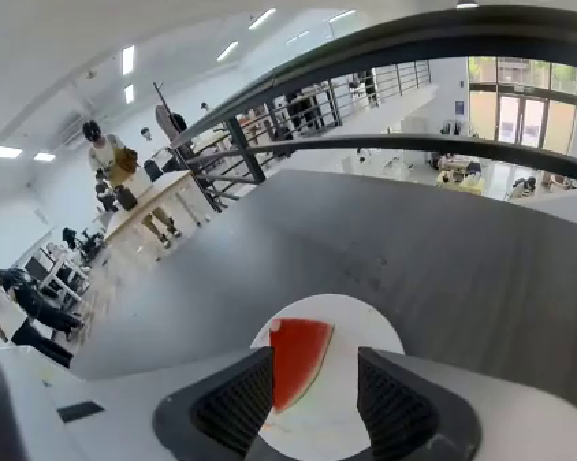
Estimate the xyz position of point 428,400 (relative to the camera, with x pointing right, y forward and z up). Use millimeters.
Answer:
(43, 43, -53)

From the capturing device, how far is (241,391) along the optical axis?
64 millimetres

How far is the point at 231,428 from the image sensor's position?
57mm

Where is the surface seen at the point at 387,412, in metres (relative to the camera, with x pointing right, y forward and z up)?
(0.038, 0.059, -0.074)

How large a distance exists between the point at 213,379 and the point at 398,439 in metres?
0.07

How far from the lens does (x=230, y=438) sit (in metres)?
0.06

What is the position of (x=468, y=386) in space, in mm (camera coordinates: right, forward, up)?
(59, 42, -52)

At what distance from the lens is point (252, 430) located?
0.07 m

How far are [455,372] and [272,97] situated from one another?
0.68 m

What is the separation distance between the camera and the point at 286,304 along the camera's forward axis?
0.748 feet

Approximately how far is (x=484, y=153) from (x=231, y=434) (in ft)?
1.35

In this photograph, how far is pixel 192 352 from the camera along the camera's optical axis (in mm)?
228

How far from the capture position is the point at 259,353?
81 millimetres

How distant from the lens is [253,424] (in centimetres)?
6.9

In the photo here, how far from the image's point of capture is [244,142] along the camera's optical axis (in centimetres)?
95.9
